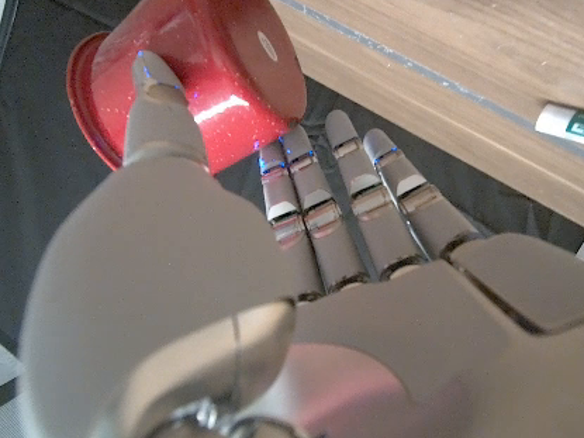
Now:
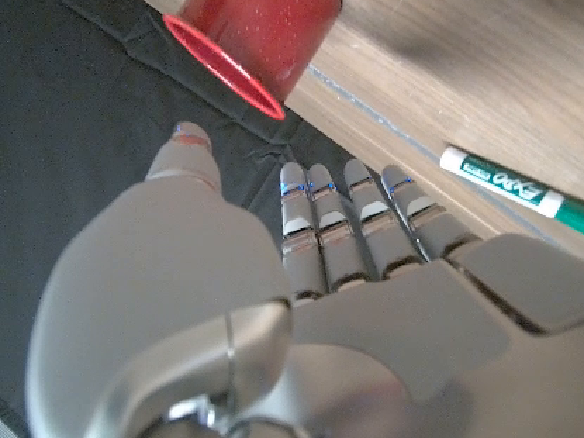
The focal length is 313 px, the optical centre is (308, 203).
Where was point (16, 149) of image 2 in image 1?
[61, 167]
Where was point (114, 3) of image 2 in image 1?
[130, 2]
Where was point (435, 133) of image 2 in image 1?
[528, 90]
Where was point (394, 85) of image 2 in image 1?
[476, 37]
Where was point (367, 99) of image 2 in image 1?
[432, 60]
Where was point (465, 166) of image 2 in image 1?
[573, 127]
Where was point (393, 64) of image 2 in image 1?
[481, 9]
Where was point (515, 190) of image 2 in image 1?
out of view
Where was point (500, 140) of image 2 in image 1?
out of view
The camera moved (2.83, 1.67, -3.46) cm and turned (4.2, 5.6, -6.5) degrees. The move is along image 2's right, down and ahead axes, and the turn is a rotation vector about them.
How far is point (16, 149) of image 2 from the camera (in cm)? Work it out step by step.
In image 1: (61, 167)
Lens distortion: small
With the camera's turn undone = (61, 167) rotated by (-4.2, -5.6, 6.5) degrees = (15, 156)
Shift in y = 156 - 149 = 7 px, too small to triangulate
Depth by eye ≈ 69.6 cm
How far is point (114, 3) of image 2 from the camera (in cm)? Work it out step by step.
In image 1: (130, 2)
Lens distortion: small, but non-square pixels can throw off triangulation
Depth by eye ≈ 67.9 cm
